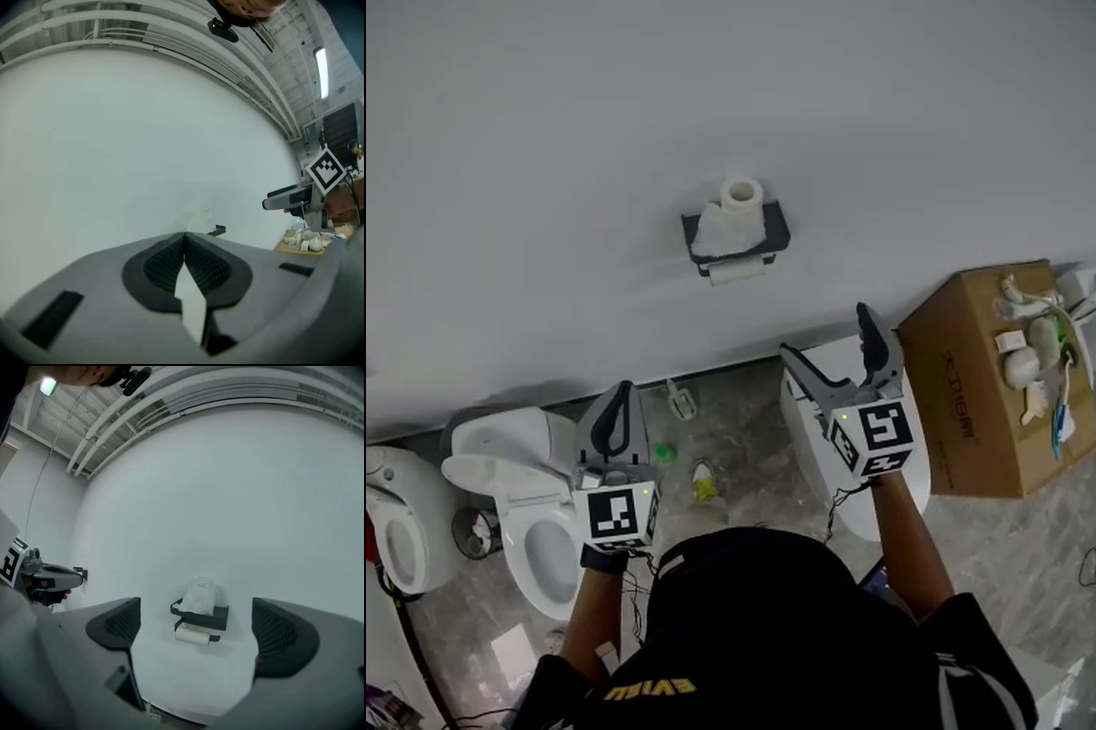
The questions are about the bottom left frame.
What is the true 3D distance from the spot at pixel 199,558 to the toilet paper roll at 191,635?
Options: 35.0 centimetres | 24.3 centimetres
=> 24.3 centimetres
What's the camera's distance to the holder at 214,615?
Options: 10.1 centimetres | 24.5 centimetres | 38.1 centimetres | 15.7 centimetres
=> 24.5 centimetres
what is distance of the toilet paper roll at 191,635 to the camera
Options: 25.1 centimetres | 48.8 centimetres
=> 25.1 centimetres
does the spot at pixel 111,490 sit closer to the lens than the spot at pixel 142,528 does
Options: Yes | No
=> No
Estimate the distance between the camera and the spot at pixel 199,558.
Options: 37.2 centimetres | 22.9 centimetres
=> 37.2 centimetres
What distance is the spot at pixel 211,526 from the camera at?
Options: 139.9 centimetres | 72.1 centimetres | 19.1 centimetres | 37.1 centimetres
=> 37.1 centimetres
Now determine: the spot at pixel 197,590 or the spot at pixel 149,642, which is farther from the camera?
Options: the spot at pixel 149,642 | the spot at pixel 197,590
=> the spot at pixel 149,642
